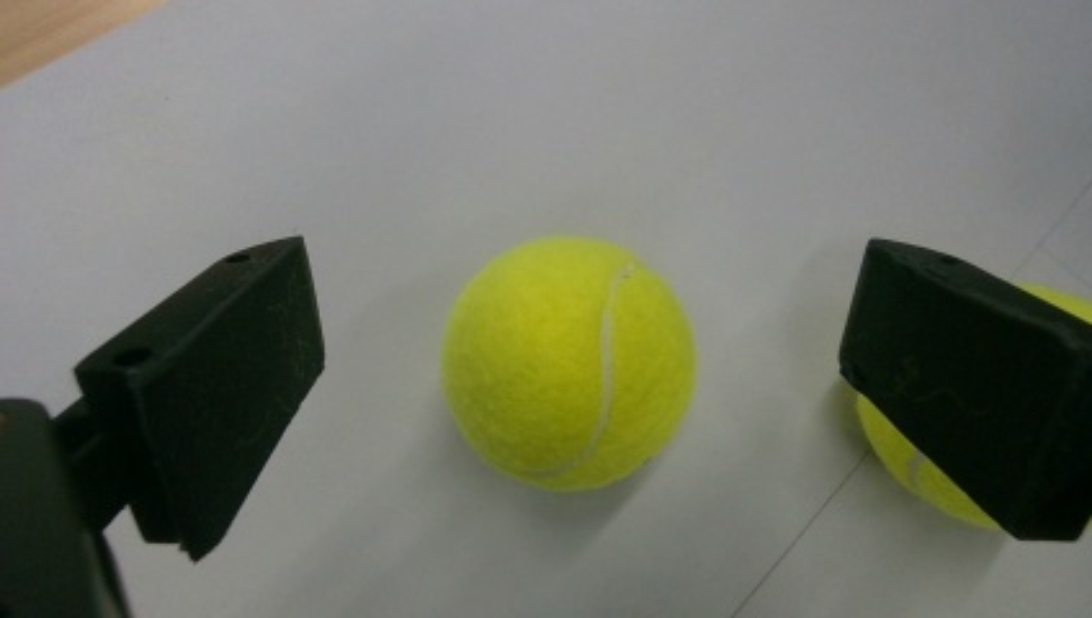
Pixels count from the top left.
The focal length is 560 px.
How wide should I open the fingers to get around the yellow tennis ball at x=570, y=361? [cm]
It's about 6.0 cm across.
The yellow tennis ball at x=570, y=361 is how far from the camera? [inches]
That's 4.7 in.
